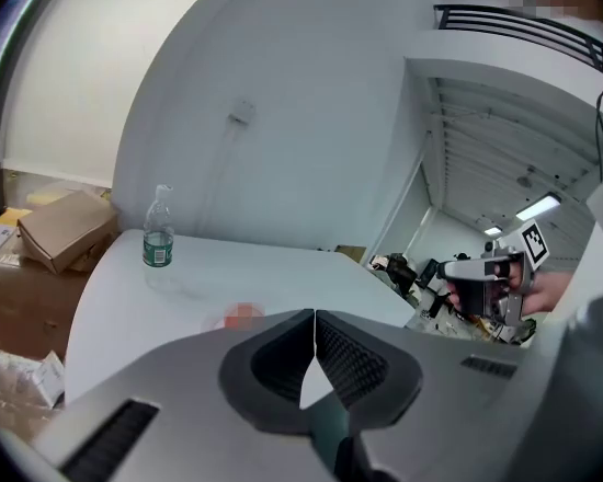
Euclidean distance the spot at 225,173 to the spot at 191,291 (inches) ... 17.5
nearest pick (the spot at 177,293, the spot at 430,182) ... spot at 177,293
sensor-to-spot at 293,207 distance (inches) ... 34.3
